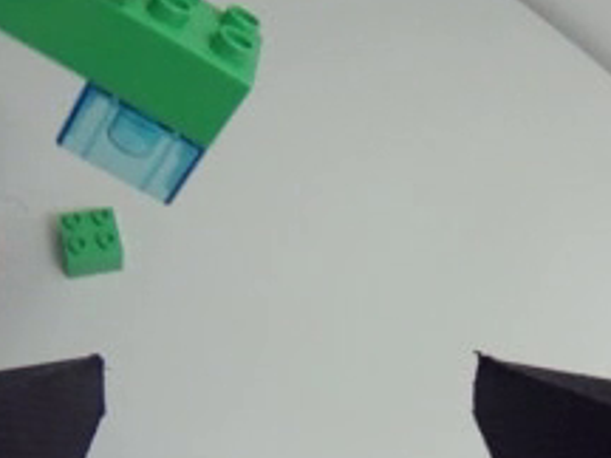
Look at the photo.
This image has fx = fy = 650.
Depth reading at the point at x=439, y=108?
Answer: 50.0 cm
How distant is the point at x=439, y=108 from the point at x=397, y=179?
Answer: 9.3 cm
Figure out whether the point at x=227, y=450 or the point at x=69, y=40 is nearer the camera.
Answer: The point at x=69, y=40
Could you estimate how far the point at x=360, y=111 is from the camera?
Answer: 47.4 cm
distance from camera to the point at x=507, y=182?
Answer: 47.4 cm
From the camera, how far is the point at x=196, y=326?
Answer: 34.3 cm
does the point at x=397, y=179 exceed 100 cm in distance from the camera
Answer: No
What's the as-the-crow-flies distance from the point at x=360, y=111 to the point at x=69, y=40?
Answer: 36.4 cm
